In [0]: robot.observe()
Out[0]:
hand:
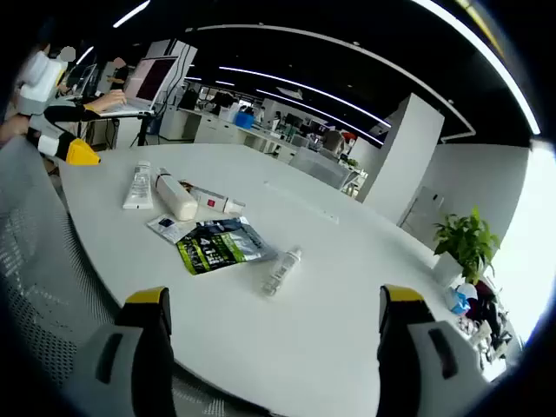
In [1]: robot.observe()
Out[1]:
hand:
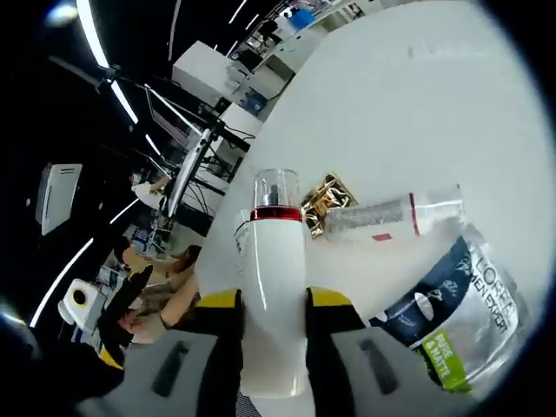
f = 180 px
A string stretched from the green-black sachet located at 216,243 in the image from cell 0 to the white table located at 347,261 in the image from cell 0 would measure 0.30 metres.
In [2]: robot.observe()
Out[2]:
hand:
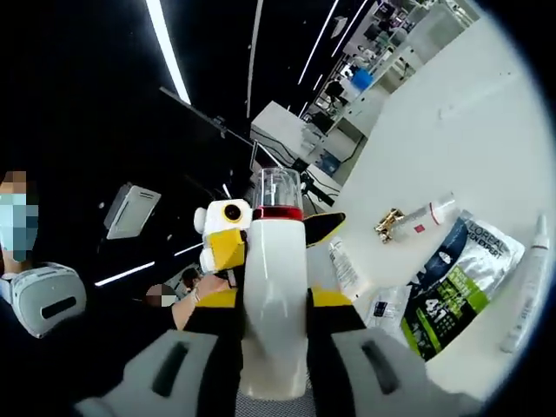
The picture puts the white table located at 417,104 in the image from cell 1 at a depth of 0.14 metres.
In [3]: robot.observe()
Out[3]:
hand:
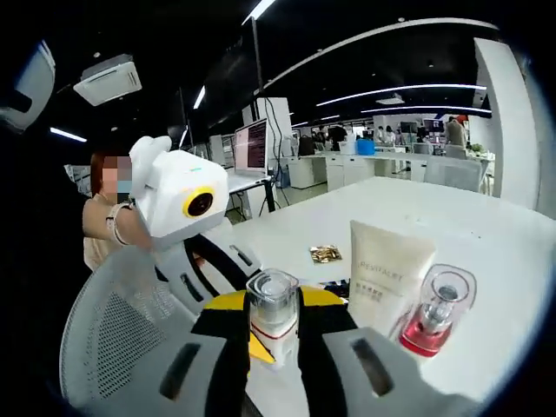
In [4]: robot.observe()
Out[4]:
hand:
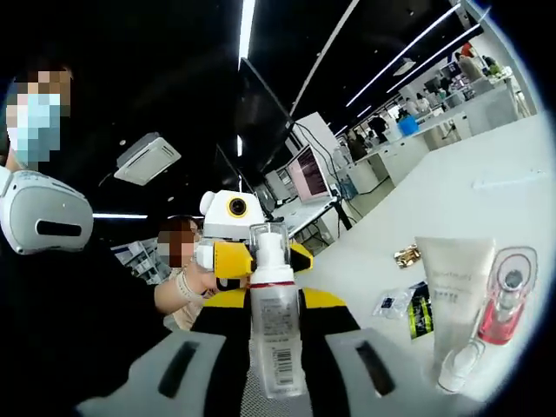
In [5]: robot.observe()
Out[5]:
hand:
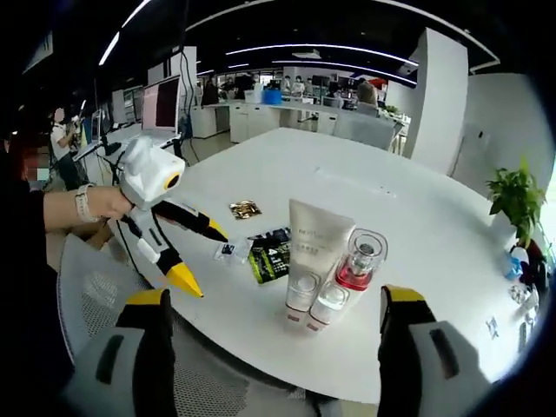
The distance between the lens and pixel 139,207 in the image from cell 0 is 0.26 metres.
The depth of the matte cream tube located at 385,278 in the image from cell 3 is 0.09 metres.
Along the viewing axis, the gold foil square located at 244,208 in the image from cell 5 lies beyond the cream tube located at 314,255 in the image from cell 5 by 0.28 metres.
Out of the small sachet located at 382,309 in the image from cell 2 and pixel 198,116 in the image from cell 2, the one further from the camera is pixel 198,116 in the image from cell 2.
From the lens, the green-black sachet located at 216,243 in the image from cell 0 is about 0.28 metres away.
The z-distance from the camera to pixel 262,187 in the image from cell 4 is 5.50 metres.
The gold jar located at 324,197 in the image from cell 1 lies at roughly 0.21 metres from the camera.
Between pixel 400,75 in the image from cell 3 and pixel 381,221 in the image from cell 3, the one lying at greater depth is pixel 400,75 in the image from cell 3.
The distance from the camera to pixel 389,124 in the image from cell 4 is 2.27 metres.
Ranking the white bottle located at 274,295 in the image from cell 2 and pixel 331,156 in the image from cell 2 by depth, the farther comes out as pixel 331,156 in the image from cell 2.
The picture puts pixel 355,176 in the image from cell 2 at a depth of 0.63 metres.
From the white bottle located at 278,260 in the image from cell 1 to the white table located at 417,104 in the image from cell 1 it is 0.23 metres.
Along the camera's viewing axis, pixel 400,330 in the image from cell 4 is 0.17 metres out.
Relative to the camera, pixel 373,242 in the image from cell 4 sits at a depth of 0.46 metres.
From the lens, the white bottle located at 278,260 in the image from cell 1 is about 0.09 metres away.
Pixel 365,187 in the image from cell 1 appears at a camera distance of 0.17 metres.
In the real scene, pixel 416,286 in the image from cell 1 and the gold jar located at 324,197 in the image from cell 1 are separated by 0.14 metres, point to point.
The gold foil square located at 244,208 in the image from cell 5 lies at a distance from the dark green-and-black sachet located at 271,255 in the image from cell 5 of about 0.16 metres.
